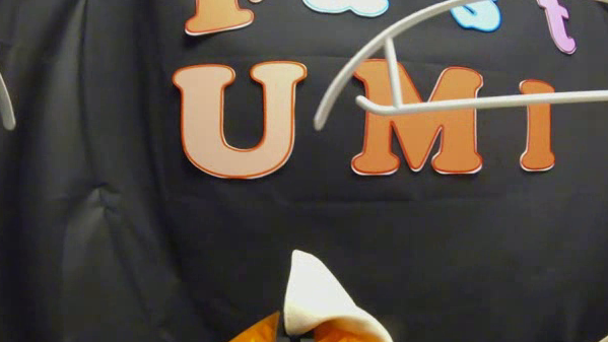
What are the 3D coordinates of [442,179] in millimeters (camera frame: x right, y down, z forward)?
(332, 23, 732)

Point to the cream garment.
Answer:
[321, 302]

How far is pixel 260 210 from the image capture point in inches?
29.22

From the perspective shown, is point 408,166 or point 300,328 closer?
point 300,328

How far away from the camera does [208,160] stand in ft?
2.396

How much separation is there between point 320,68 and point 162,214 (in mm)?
578

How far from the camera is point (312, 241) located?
74.2cm

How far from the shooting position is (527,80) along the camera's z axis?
27.70 inches

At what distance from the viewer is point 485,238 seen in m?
0.757

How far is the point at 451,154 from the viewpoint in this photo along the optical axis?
71.8 cm

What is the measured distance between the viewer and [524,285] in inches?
30.09

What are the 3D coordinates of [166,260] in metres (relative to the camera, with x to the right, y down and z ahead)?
(-0.372, 0.280, 0.801)

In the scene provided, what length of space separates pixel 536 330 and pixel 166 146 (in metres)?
1.324

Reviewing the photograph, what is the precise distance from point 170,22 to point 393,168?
2.356 ft

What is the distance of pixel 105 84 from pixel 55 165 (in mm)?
294

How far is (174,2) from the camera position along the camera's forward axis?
0.732 metres

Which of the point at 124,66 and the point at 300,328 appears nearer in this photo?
the point at 300,328
